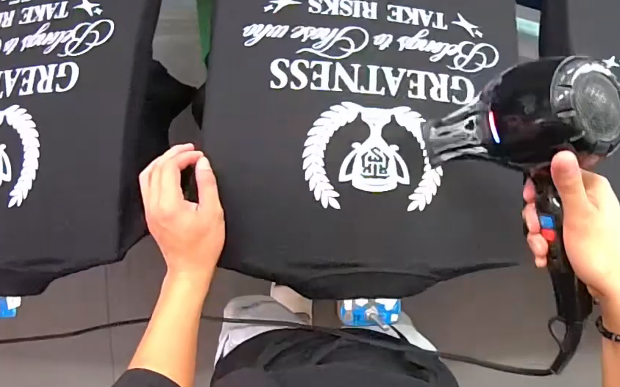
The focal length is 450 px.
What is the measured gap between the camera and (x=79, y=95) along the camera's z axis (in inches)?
20.11

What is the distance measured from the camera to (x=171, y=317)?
414mm

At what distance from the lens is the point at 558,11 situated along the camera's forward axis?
0.61m

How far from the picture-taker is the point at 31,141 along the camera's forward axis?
0.50 meters

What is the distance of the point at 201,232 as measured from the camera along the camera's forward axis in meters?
0.45

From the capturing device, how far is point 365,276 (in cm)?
53.7

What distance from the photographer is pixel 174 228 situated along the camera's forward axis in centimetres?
43.7

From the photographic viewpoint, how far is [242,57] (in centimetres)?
53.5

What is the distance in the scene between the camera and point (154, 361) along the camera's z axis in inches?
15.67
